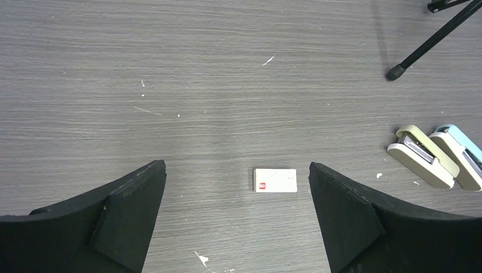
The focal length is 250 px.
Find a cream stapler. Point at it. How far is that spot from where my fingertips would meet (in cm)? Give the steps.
Where the fingertips would meet: pixel (235, 167), depth: about 14.9 cm
Cream stapler: pixel (415, 151), depth: about 36.0 cm
Ahead = object depth - fingertip depth = 36.0 - 14.9 = 21.1 cm
Right of the fingertips: about 26.2 cm
Down from the fingertips: about 0.2 cm
Straight-line distance = sqrt(ahead^2 + right^2 + down^2) = sqrt(21.1^2 + 26.2^2 + 0.2^2) = 33.6 cm
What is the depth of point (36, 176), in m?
0.29
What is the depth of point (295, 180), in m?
0.33
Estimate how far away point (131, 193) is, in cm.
10.3
